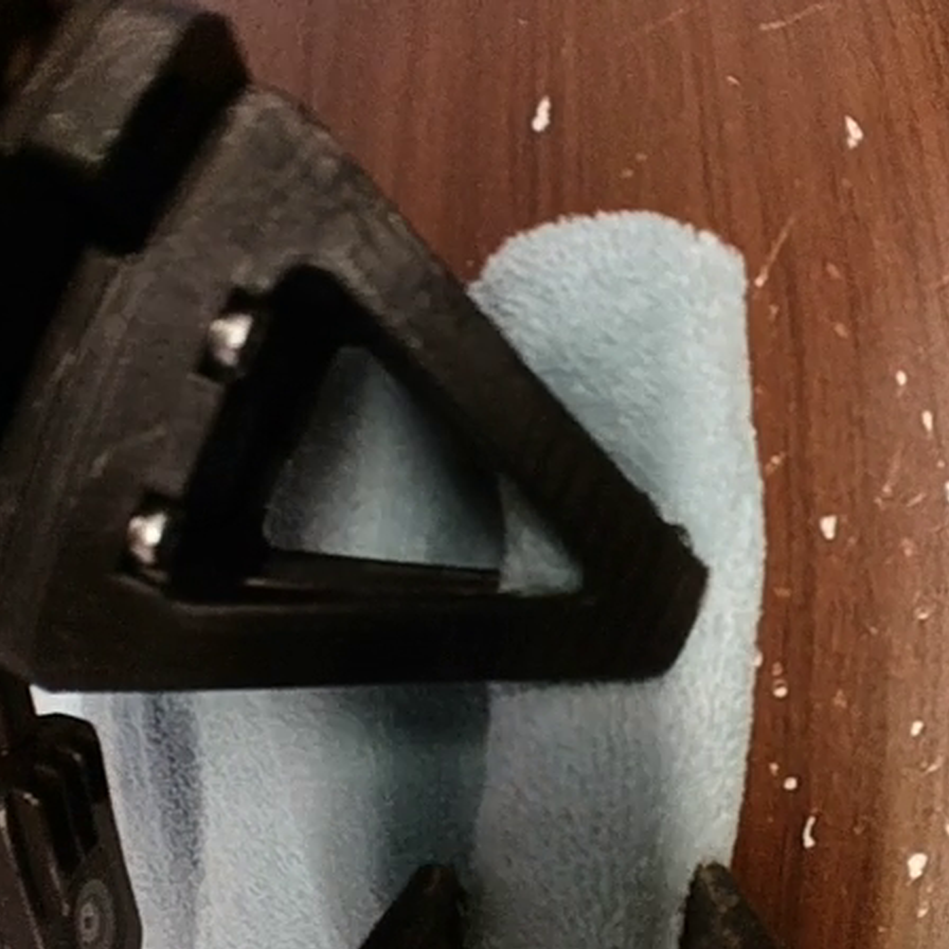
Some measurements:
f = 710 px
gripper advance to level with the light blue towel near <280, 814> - 2.8 cm
